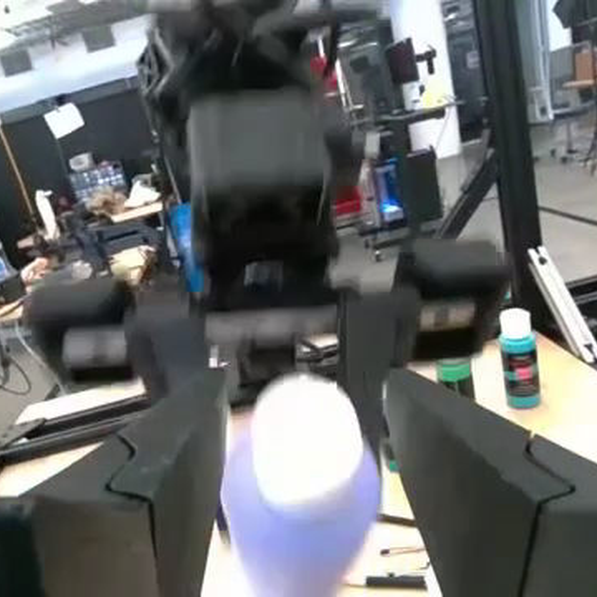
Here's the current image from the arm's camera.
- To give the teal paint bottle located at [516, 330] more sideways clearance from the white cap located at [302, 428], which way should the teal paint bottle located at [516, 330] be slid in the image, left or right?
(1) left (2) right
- 2
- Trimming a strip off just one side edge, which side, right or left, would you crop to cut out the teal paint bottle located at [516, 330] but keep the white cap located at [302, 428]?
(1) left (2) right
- 2
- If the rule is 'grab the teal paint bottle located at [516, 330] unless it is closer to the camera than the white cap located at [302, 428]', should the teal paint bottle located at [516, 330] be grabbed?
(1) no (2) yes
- 2
